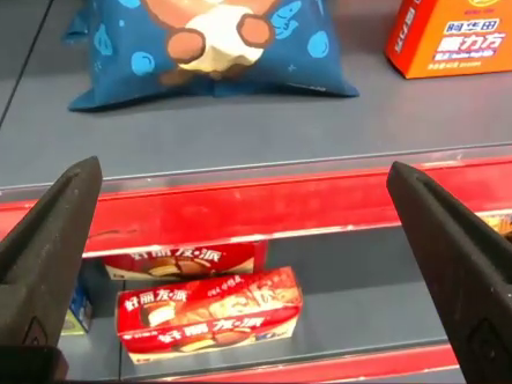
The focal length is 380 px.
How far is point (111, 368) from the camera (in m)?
0.515
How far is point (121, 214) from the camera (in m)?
0.228
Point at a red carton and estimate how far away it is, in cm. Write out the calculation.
Position in the image: (203, 310)
Endpoints: (117, 329), (302, 299)
Span in pixels = √((302 − 117)² + (329 − 299)²) = 187 px
Physical span ≈ 23.2 cm
Distance = focal length × physical span / span in pixels = 380 × 23.2 / 187 = 47.1 cm
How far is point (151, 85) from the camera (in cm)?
24.3
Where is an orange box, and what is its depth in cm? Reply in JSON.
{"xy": [494, 21], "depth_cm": 26.0}
